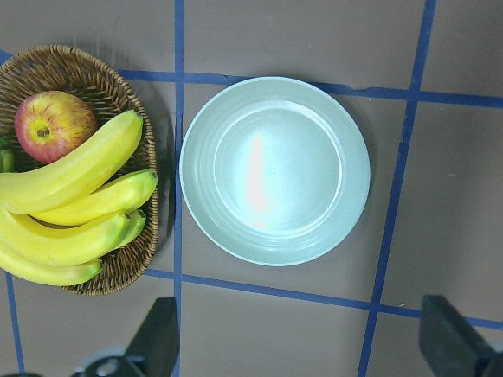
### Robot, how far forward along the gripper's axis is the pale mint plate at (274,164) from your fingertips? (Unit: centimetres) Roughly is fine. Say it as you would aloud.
Twenty-eight centimetres.

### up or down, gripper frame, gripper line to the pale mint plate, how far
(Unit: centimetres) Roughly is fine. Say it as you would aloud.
Three centimetres up.

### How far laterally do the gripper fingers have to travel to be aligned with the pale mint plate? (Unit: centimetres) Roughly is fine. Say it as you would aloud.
One centimetre to the left.

